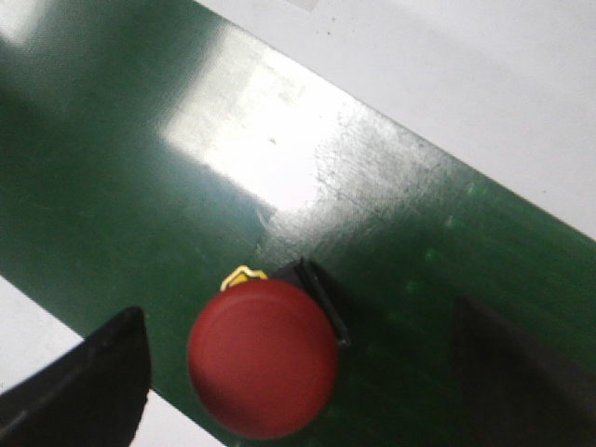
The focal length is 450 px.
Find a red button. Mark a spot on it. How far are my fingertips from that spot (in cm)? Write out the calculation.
Where the fingertips would meet: pixel (304, 337), depth ~ 11.7 cm
Red button: pixel (264, 346), depth ~ 10.3 cm
Forward = object depth - fingertip depth = 10.3 - 11.7 = -1.4 cm
Right of the fingertips ~ -0.9 cm
Down from the fingertips ~ -0.2 cm
Total distance = sqrt(forward**2 + right**2 + down**2) = sqrt((-1.4)**2 + (-0.9)**2 + (-0.2)**2) = 1.7 cm
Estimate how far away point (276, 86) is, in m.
0.178
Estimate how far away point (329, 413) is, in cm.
16.7
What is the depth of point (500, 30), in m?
0.242
